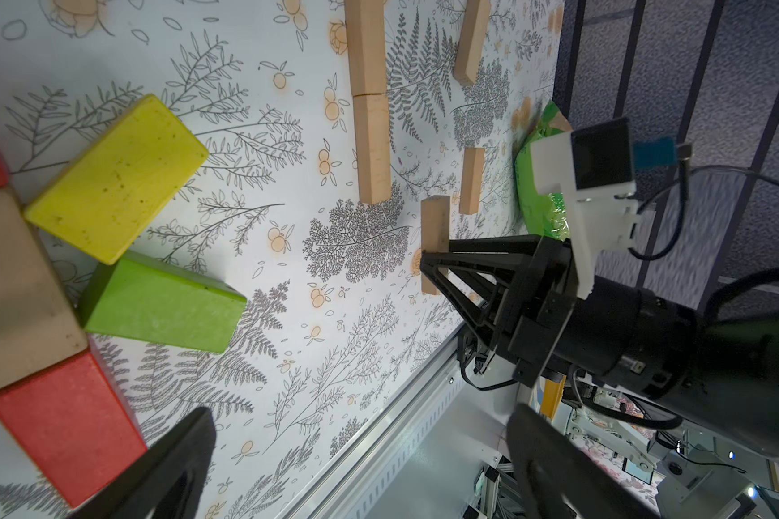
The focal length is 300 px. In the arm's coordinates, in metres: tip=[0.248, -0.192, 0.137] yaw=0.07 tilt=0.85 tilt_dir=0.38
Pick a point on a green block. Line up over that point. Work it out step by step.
Green block: pixel (150, 301)
Going straight down, the gripper lands at: (227, 323)
Gap right in the picture ≈ -0.032 m
Gap up in the picture ≈ 0.021 m
Picture right, in the arm's axes = (cos(yaw), sin(yaw)) = (cos(0.07), sin(0.07)) = (0.998, 0.070)
Picture up, in the arm's axes = (-sin(yaw), cos(yaw)) = (-0.070, 0.998)
Move = gap right × picture right + gap up × picture up = -0.032 × (0.998, 0.070) + 0.021 × (-0.070, 0.998) = (-0.033, 0.019) m
Goal = tip + move = (0.248, -0.192) + (-0.033, 0.019) = (0.215, -0.173) m
Distance to move = √((-0.033)² + 0.019²) = 0.038 m
Lined up already (within 0.02 m)? 0.038 ≥ 0.02, so no
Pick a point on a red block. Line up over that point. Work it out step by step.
Red block: pixel (63, 411)
Going straight down, the gripper lands at: (227, 323)
Gap right in the picture ≈ -0.064 m
Gap up in the picture ≈ -0.012 m
Picture right, in the arm's axes = (cos(yaw), sin(yaw)) = (cos(0.07), sin(0.07)) = (0.998, 0.070)
Picture up, in the arm's axes = (-sin(yaw), cos(yaw)) = (-0.070, 0.998)
Move = gap right × picture right + gap up × picture up = -0.064 × (0.998, 0.070) + (-0.012) × (-0.070, 0.998) = (-0.063, -0.016) m
Goal = tip + move = (0.248, -0.192) + (-0.063, -0.016) = (0.185, -0.208) m
Distance to move = √((-0.063)² + (-0.016)²) = 0.065 m
Lined up already (within 0.02 m)? 0.065 ≥ 0.02, so no
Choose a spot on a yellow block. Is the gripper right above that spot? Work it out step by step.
Yellow block: pixel (96, 206)
Going straight down, the gripper lands at: (227, 323)
Gap right in the picture ≈ -0.043 m
Gap up in the picture ≈ 0.060 m
Picture right, in the arm's axes = (cos(yaw), sin(yaw)) = (cos(0.07), sin(0.07)) = (0.998, 0.070)
Picture up, in the arm's axes = (-sin(yaw), cos(yaw)) = (-0.070, 0.998)
Move = gap right × picture right + gap up × picture up = -0.043 × (0.998, 0.070) + 0.060 × (-0.070, 0.998) = (-0.047, 0.057) m
Goal = tip + move = (0.248, -0.192) + (-0.047, 0.057) = (0.201, -0.135) m
Distance to move = √((-0.047)² + 0.057²) = 0.074 m
Lined up (within 0.02 m)? 0.074 ≥ 0.02, so no
